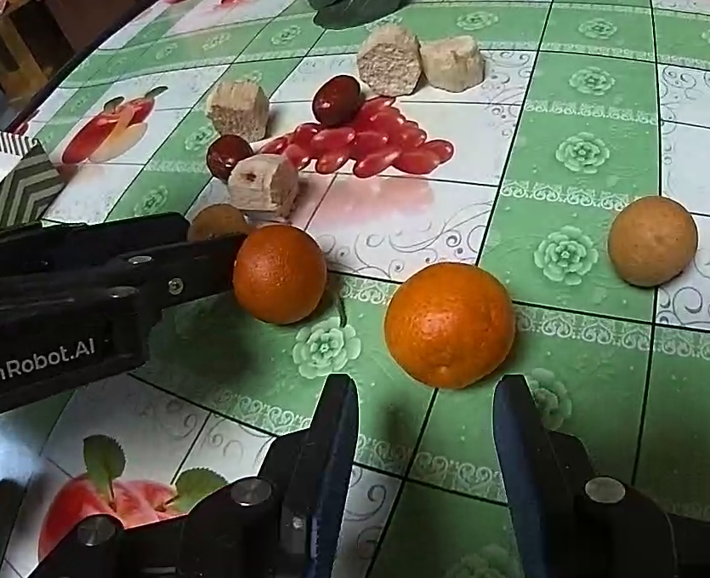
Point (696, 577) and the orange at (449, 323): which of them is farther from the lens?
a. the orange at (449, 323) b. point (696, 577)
a. the orange at (449, 323)
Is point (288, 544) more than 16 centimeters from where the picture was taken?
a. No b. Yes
a. No
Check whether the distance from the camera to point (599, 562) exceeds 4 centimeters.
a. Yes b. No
a. Yes
